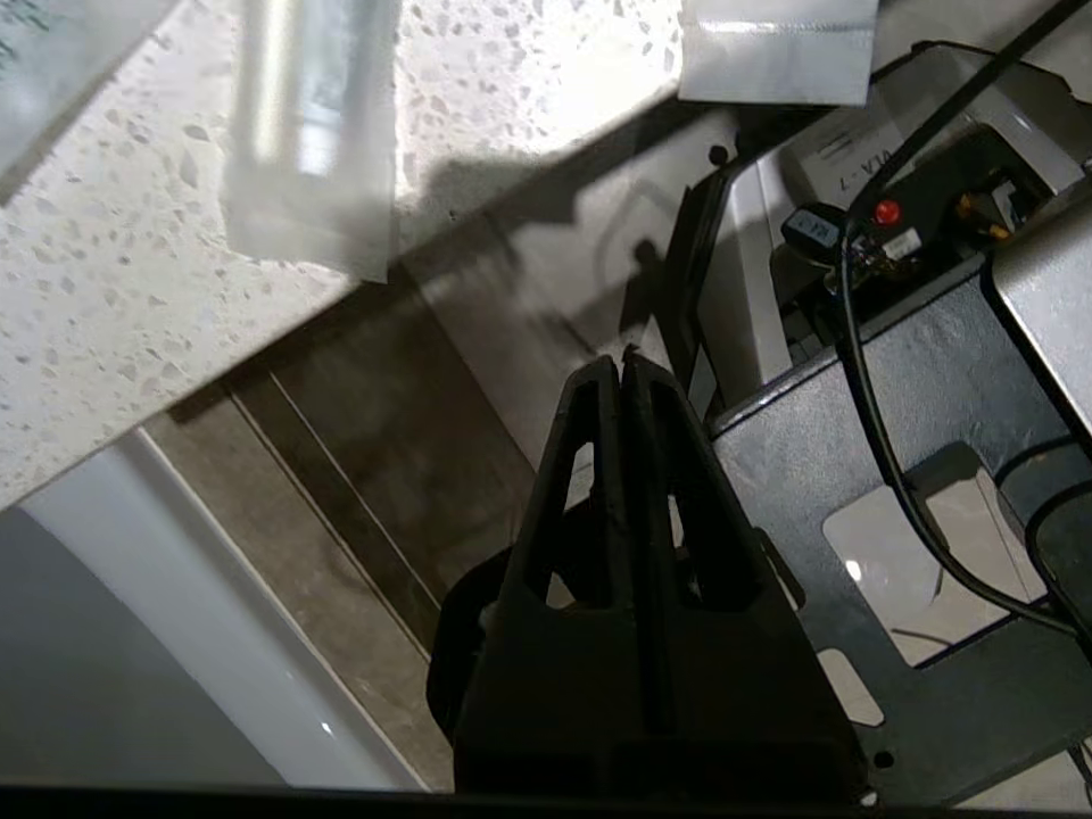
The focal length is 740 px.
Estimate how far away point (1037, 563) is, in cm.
23.7
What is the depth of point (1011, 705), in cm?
24.6
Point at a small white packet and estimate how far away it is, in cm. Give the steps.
Position in the image: (313, 126)
Endpoints: (230, 132), (394, 141)
Span in the image = √((394 − 230)² + (141 − 132)²) = 164 px
Physical span ≈ 3.9 cm
Distance = focal length × physical span ÷ span in the image = 740 × 3.9 ÷ 164 = 17.6 cm
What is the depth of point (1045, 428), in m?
0.23
